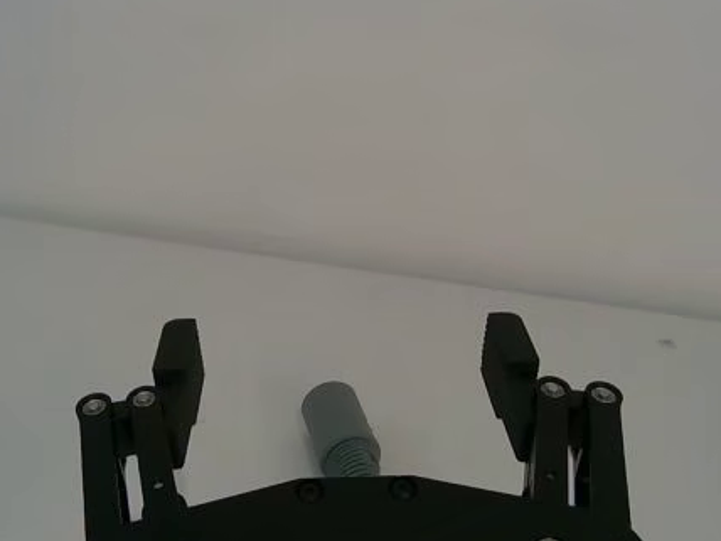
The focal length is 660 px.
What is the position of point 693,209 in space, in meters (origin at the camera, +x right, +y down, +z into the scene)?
(0.205, -0.038, 0.420)

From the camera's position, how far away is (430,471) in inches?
12.98

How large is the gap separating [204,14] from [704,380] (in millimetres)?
371

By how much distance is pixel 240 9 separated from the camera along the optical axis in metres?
0.393

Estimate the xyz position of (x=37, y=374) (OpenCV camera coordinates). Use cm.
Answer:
(-18.2, 5.9, 36.1)

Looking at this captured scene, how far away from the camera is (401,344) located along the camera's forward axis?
40.9 cm

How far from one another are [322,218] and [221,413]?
0.166 metres

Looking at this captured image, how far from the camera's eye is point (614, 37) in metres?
0.374

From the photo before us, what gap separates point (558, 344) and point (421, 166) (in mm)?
141

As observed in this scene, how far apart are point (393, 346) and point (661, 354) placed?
16.4 centimetres

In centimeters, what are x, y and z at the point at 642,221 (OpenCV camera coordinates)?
(17.7, -3.1, 42.8)

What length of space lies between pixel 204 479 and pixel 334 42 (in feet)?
0.846

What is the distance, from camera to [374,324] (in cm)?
42.2

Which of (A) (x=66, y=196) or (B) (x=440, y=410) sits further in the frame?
(A) (x=66, y=196)

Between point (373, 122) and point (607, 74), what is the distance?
0.139 meters

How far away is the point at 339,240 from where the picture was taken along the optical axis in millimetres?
469

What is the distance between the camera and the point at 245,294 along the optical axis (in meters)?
0.437

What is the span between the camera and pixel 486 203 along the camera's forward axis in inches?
17.20

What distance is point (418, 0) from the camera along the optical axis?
1.232ft
